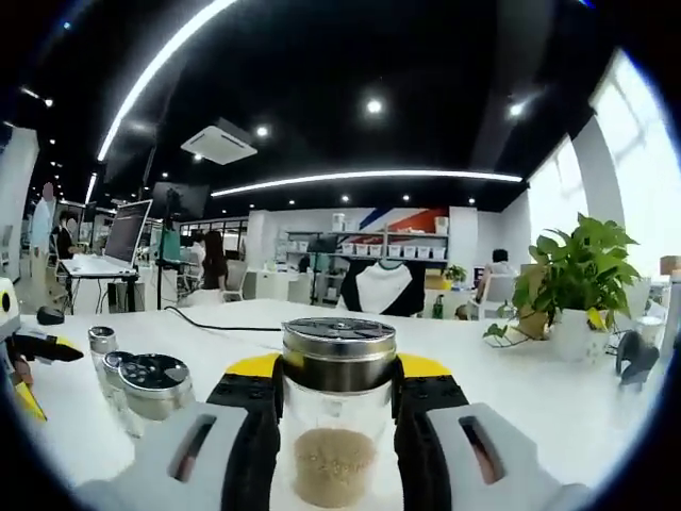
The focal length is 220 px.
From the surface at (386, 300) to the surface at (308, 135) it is 3.0 meters.
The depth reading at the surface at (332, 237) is 3.9 meters.
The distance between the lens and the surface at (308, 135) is 3.1 meters.
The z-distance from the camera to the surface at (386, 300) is 1.0 meters.
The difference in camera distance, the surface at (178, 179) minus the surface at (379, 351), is 4.1 meters.
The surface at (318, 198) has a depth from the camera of 5.8 meters.
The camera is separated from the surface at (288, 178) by 4.3 meters.
